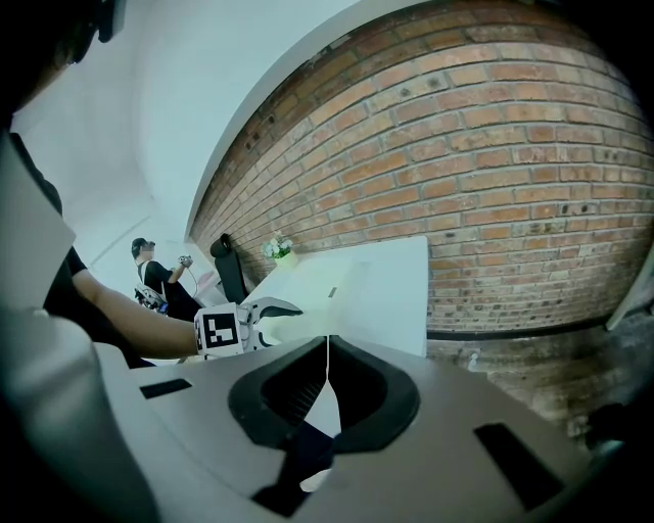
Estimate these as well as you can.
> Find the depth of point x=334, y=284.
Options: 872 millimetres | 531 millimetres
531 millimetres
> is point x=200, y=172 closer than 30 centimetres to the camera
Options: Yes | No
No
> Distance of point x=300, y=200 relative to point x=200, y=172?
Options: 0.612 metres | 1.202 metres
0.612 metres
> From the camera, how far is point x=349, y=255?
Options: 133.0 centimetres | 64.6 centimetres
64.6 centimetres
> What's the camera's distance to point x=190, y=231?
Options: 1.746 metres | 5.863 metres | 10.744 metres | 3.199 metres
1.746 metres
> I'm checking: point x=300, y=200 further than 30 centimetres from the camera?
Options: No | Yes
Yes
